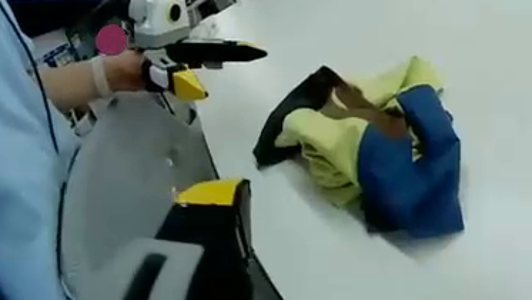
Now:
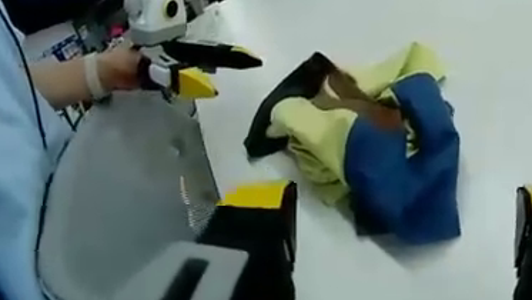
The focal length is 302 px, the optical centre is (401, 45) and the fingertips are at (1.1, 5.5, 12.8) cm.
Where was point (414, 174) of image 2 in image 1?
[420, 176]
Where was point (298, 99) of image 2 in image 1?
[307, 109]
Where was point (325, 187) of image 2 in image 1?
[336, 191]
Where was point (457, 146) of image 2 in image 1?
[458, 150]
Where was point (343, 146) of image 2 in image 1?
[355, 151]
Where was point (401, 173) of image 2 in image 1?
[409, 175]
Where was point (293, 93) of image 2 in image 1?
[301, 104]
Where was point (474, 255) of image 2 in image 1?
[476, 248]
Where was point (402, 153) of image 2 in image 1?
[409, 157]
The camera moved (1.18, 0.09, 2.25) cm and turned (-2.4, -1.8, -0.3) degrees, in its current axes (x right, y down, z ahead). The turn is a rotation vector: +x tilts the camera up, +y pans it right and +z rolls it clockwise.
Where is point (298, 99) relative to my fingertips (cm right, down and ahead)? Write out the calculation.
In image 1: (307, 109)
Lens distortion: small
With the camera's turn undone = (307, 109) rotated by (2.4, 1.8, 0.3) degrees = (318, 95)
Parallax in x = 318 − 298 = 20 px
Pixels from centre = 318 − 401 = -83 px
Depth = (focal length × move right − pixels from centre × move ahead) ÷ parallax = (302 × 1.18 − (-83) × 2.25) ÷ 20 = (356.36 − (-186.75)) ÷ 20 = 543.11 ÷ 20 = 27.2 cm
Right of the camera ≈ -9.7 cm
Down from the camera ≈ 5.1 cm
From the fingertips = (right, down, depth) − fingertips = (-9.7, 5.1, 27.2) − (1.1, 5.5, 12.8) = (-10.8, -0.4, 14.4) cm
Between the fingers? no
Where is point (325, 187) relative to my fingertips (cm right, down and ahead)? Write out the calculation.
In image 1: (336, 191)
Lens distortion: large, but it has little effect on this depth
With the camera's turn undone = (336, 191) rotated by (2.4, 1.8, 0.3) degrees = (346, 175)
Parallax in x = 346 − 325 = 21 px
Pixels from centre = 346 − 401 = -55 px
Depth = (focal length × move right − pixels from centre × move ahead) ÷ parallax = (302 × 1.18 − (-55) × 2.25) ÷ 21 = (356.36 − (-123.75)) ÷ 21 = 480.11 ÷ 21 = 22.9 cm
Right of the camera ≈ -6.3 cm
Down from the camera ≈ 12.0 cm
From the fingertips = (right, down, depth) − fingertips = (-6.3, 12.0, 22.9) − (1.1, 5.5, 12.8) = (-7.4, 6.5, 10.1) cm
Between the fingers? no
